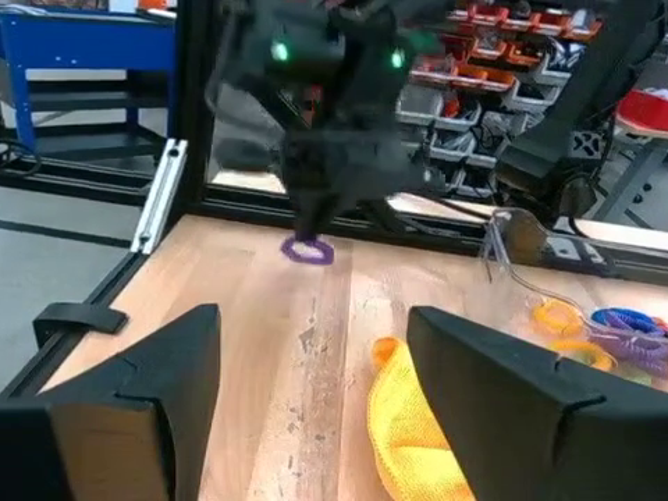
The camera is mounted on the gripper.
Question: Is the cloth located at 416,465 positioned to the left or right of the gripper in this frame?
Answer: Looks like right.

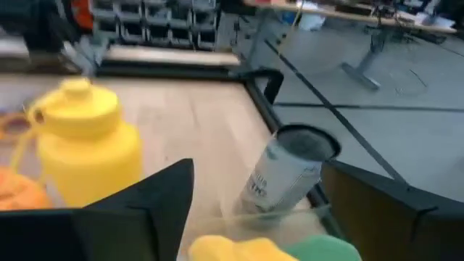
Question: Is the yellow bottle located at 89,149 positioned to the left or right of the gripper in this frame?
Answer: Looks like left.

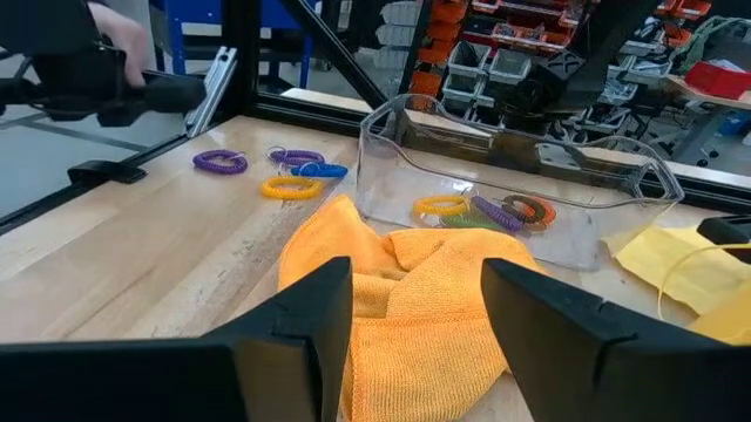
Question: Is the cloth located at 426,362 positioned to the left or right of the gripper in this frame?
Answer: Looks like right.

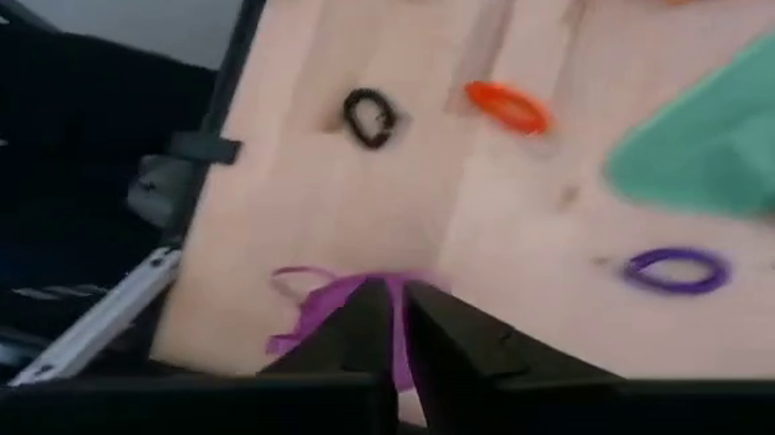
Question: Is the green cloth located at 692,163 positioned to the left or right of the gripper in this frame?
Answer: Looks like right.

